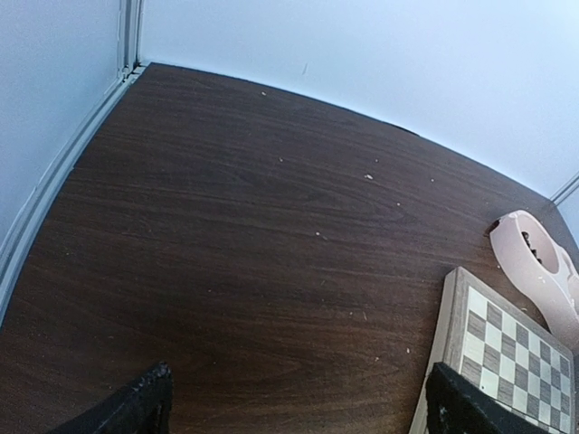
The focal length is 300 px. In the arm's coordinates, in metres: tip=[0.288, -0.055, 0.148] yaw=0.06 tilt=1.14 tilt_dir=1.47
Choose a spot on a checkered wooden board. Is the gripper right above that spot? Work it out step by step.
Checkered wooden board: pixel (507, 361)
Going straight down, the gripper lands at: (238, 409)
Offset right in the picture ≈ 0.291 m
Offset up in the picture ≈ 0.035 m
Picture right, in the arm's axes = (cos(yaw), sin(yaw)) = (cos(0.06), sin(0.06)) = (0.998, 0.060)
Picture up, in the arm's axes = (-sin(yaw), cos(yaw)) = (-0.060, 0.998)
Move = offset right × picture right + offset up × picture up = 0.291 × (0.998, 0.060) + 0.035 × (-0.060, 0.998) = (0.288, 0.052) m
Target = tip + move = (0.288, -0.055) + (0.288, 0.052) = (0.576, -0.003) m
Length of the move = √(0.288² + 0.052²) = 0.293 m
Lined up (within 0.02 m)? 0.293 ≥ 0.02, so no
